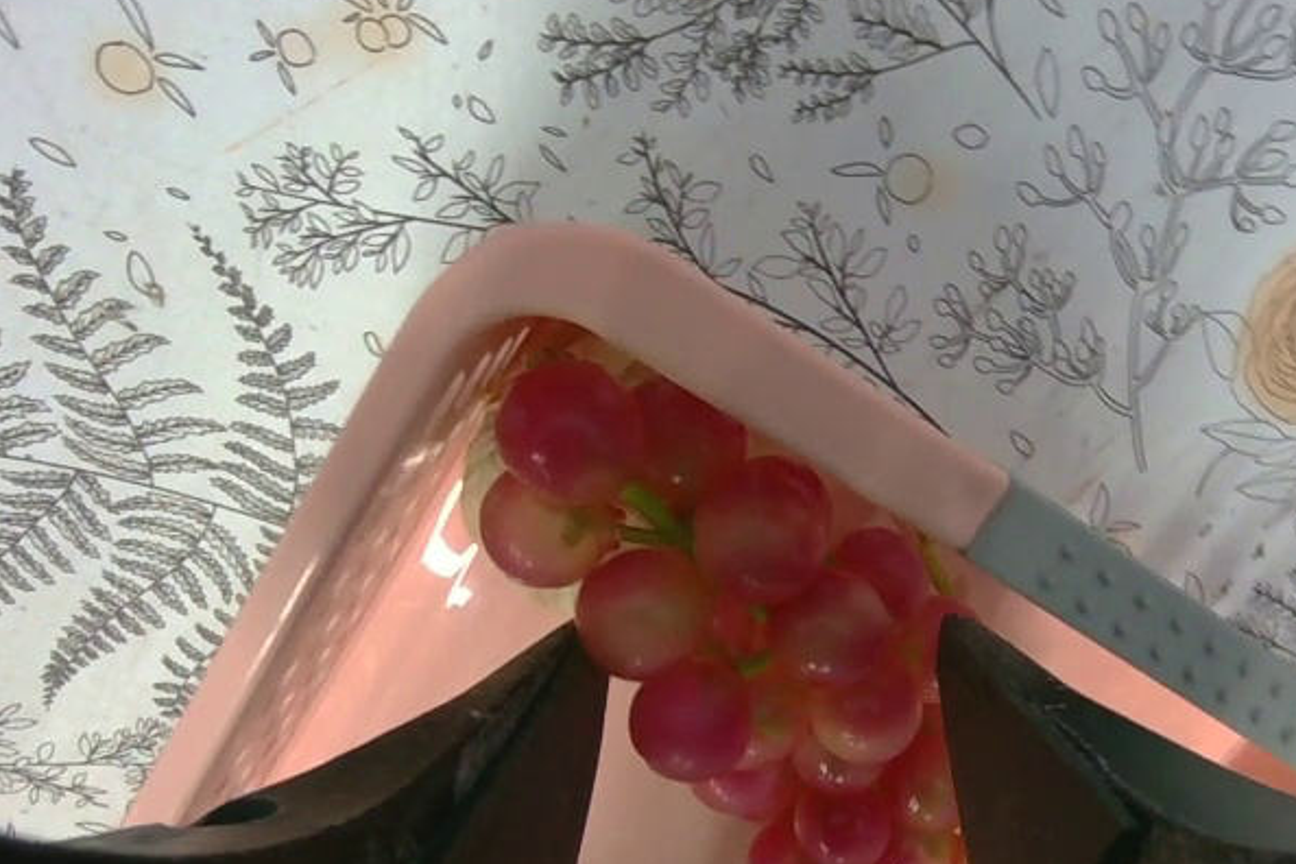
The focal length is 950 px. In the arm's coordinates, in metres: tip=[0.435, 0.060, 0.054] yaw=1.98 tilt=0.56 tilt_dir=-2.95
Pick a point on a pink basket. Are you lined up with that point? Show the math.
Pink basket: at (382, 618)
Where the gripper would land: (769, 634)
Gap right in the picture ≈ -0.072 m
Gap up in the picture ≈ -0.013 m
Picture right, in the arm's axes = (cos(yaw), sin(yaw)) = (cos(1.98), sin(1.98)) = (-0.398, 0.917)
Picture up, in the arm's axes = (-sin(yaw), cos(yaw)) = (-0.917, -0.398)
Move = gap right × picture right + gap up × picture up = -0.072 × (-0.398, 0.917) + (-0.013) × (-0.917, -0.398) = (0.041, -0.061) m
Target = tip + move = (0.435, 0.060) + (0.041, -0.061) = (0.476, -0.001) m
Distance to move = √(0.041² + (-0.061)²) = 0.073 m
Lined up (within 0.02 m)? 0.073 ≥ 0.02, so no
